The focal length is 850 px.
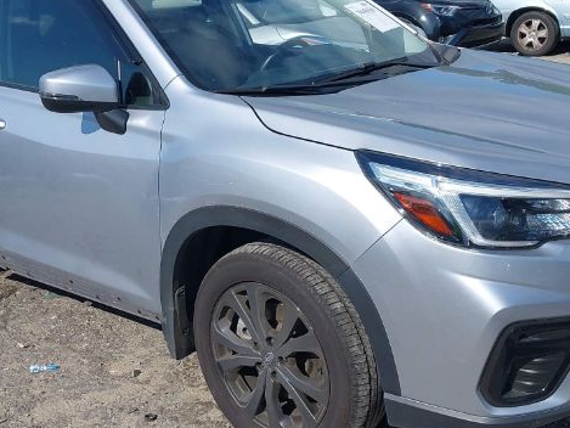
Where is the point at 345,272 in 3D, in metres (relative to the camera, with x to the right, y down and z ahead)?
(0.19, 0.18, 2.65)

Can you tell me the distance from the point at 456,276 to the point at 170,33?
1570 mm

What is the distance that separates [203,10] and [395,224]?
1504 millimetres

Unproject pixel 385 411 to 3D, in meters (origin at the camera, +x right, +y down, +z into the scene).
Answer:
(0.33, 0.64, 2.77)

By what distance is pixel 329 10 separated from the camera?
4.01 metres

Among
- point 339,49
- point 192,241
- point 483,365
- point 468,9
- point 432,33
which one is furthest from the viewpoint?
point 468,9

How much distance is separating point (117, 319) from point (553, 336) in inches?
98.4

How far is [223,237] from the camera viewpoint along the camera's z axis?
3219mm

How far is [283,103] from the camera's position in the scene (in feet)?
9.87

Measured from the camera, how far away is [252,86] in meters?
3.21

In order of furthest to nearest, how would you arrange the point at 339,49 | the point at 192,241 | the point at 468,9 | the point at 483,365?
the point at 468,9 > the point at 339,49 > the point at 192,241 > the point at 483,365

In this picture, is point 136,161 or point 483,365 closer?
point 483,365

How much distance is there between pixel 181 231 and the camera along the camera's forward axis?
3.11 meters

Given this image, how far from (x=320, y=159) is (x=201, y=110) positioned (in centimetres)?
59

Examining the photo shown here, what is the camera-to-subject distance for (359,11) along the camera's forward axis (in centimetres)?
413

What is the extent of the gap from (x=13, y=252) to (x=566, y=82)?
103 inches

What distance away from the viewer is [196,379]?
3.74 meters

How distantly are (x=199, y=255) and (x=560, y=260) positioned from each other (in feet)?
4.42

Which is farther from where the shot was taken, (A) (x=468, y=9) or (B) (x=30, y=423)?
(A) (x=468, y=9)

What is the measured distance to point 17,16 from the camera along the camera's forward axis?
3896 mm

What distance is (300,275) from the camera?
9.03 feet

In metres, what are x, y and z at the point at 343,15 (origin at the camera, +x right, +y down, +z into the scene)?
(0.28, -0.95, 4.02)

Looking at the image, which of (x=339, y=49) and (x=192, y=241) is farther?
(x=339, y=49)
